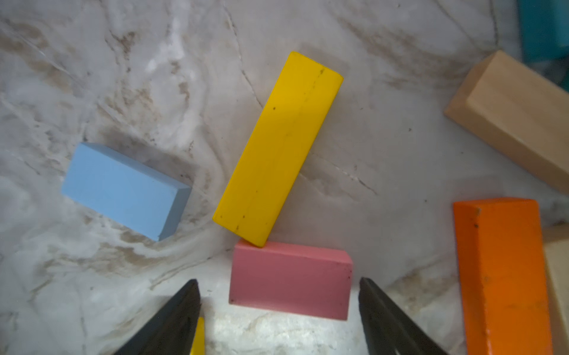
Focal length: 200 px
Query: Operator question: is the orange block at x=504, y=276 on the right of the gripper?
Result: yes
Query: Gripper frame: the light blue block at x=123, y=191's up/down offset from the tool axis? (in metres)
Result: up by 0.035 m
Query: what sideways move puts the gripper in line with the tan block at x=516, y=119? (in metres)
Result: right by 0.109 m
Query: Sideways move to line up with the light blue block at x=123, y=191, please. (in metres)
Result: left by 0.082 m
Query: Sideways and up-down adjustment to point the claw at the yellow bar? (in metres)
Result: left by 0.002 m and up by 0.055 m
Query: how much do we shift the wrist sideways to center the fingers on the pink block at x=290, y=276
(in metres)
Result: right by 0.004 m
Query: Does the TCP fall short of the tan block at x=516, y=119 after 0.07 m along its heading?
Result: no
Query: How far must the end effector move forward until its tips are level with the pink block at x=290, y=276? (in metres)
Result: 0.005 m
